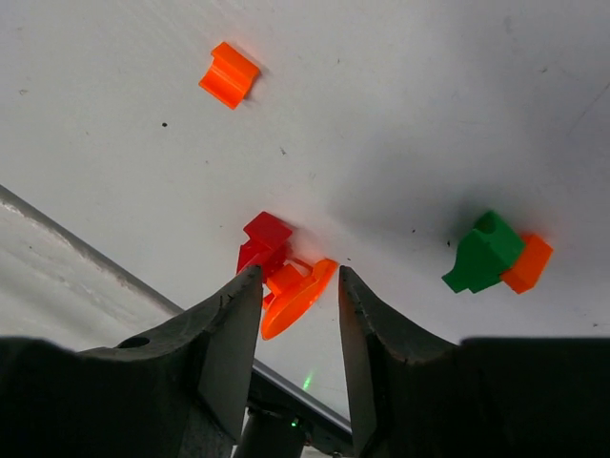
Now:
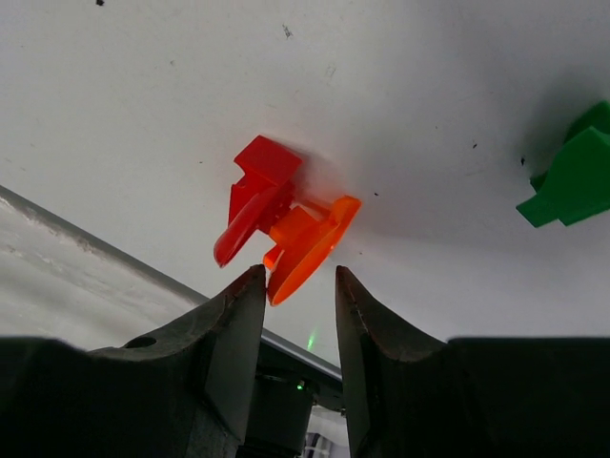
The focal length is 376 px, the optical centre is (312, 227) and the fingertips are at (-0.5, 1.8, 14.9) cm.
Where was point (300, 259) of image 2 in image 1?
[288, 302]
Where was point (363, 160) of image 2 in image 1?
[337, 235]
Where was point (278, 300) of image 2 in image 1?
[270, 335]
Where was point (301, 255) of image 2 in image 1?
[289, 300]
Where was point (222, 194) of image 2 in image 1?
[234, 251]
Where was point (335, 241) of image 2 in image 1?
[317, 293]
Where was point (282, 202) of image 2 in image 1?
[277, 260]
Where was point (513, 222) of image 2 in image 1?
[441, 288]
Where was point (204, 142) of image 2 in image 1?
[224, 213]
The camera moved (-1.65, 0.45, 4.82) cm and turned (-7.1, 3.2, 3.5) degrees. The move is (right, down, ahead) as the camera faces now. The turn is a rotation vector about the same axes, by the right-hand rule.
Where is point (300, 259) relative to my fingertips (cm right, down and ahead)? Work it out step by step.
Match in image 1: (288, 302)
Lens distortion: small
Corrected for the turn = (288, 302) rotated by (7.1, -3.2, -3.5) degrees = (271, 257)
Disparity in x = 271 - 300 = -29 px
Pixels from centre = 271 - 312 = -41 px
Depth = (focal length * move right - pixels from centre * move ahead) / disparity = (376 * (-1.65) - (-41) * 4.82) / (-29) = (-620.4 - (-197.62)) / (-29) = -422.78 / (-29) = 14.6 cm
Right of the camera = (x - centre x) * depth / focal length = (300 - 312) * 14.6 / 376 = -0.5 cm
Down from the camera = (y - centre y) * depth / focal length = (259 - 227) * 14.6 / 376 = 1.2 cm
Offset = (right, down, depth) - fingertips = (-0.5, 1.2, 14.6) - (-0.5, 1.8, 14.9) = (0.0, -0.6, -0.3) cm
Would the fingertips close on that exact spot? yes
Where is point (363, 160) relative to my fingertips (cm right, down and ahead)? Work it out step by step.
Match in image 1: (337, 235)
Lens distortion: small
Corrected for the turn = (337, 235) rotated by (7.1, -3.2, -3.5) degrees = (315, 187)
Disparity in x = 315 - 363 = -48 px
Pixels from centre = 315 - 312 = 3 px
Depth = (focal length * move right - pixels from centre * move ahead) / disparity = (376 * (-1.65) - 3 * 4.82) / (-48) = (-620.4 - 14.46) / (-48) = -634.86 / (-48) = 13.2 cm
Right of the camera = (x - centre x) * depth / focal length = (363 - 312) * 13.2 / 376 = 1.8 cm
Down from the camera = (y - centre y) * depth / focal length = (160 - 227) * 13.2 / 376 = -2.4 cm
Offset = (right, down, depth) - fingertips = (1.8, -2.4, 13.2) - (-0.5, 1.8, 14.9) = (2.3, -4.2, -1.7) cm
Would the fingertips close on that exact spot? no
